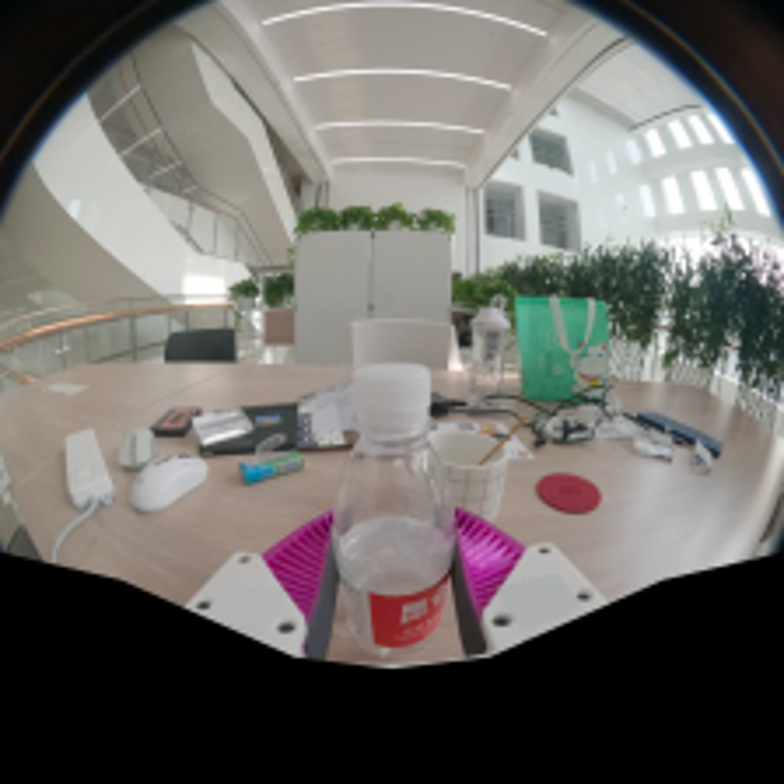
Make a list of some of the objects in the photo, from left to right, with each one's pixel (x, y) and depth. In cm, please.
1. white computer mouse: [162, 481], 25.8 cm
2. blue glue tube: [288, 463], 36.2 cm
3. white cabinet: [341, 278], 275.9 cm
4. white chair: [376, 341], 107.7 cm
5. white paper cup: [477, 488], 25.0 cm
6. green gift bag: [561, 344], 64.2 cm
7. red round coaster: [572, 495], 31.0 cm

